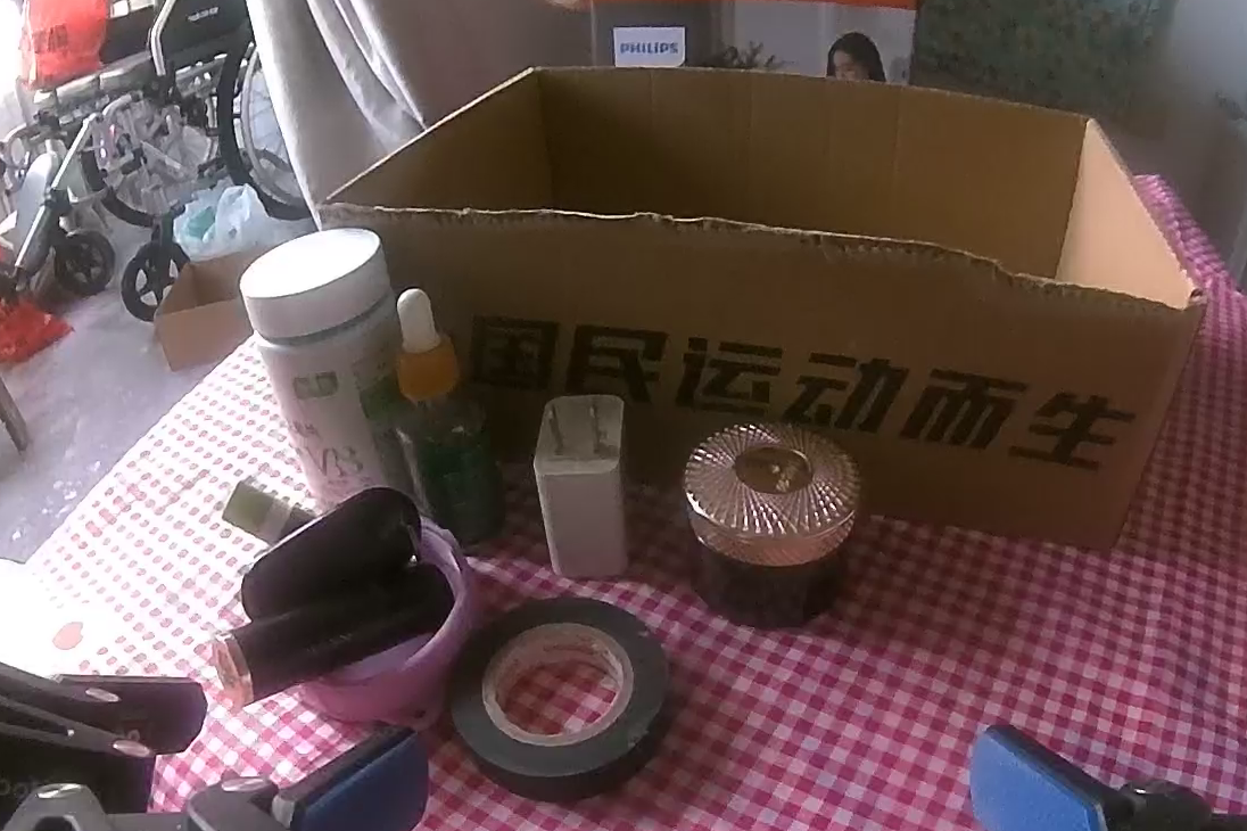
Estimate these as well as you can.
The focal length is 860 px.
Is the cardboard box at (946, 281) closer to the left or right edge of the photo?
Right
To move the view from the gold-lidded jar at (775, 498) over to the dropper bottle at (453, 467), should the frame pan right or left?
Left
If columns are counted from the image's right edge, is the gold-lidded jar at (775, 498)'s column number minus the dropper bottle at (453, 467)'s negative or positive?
Negative
